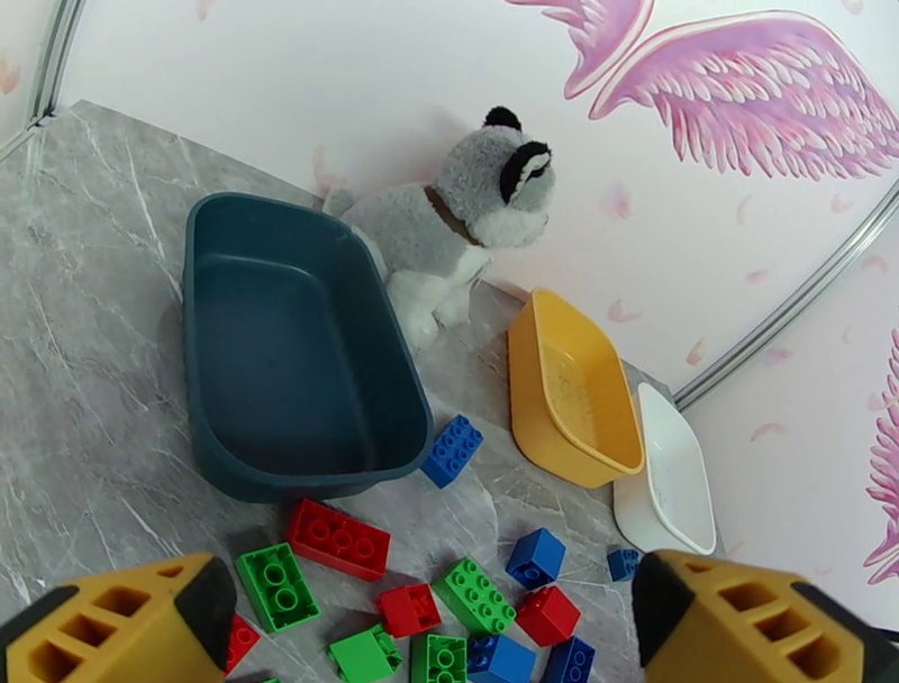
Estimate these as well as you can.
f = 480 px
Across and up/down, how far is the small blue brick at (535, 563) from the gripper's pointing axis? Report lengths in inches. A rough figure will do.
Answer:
right 3, down 9
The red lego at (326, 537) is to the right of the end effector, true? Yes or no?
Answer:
No.
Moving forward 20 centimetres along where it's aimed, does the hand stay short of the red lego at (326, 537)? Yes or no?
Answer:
No.
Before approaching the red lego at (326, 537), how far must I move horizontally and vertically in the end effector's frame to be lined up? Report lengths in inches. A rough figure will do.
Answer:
left 3, down 6
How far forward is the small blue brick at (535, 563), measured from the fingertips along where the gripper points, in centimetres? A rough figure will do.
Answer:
17
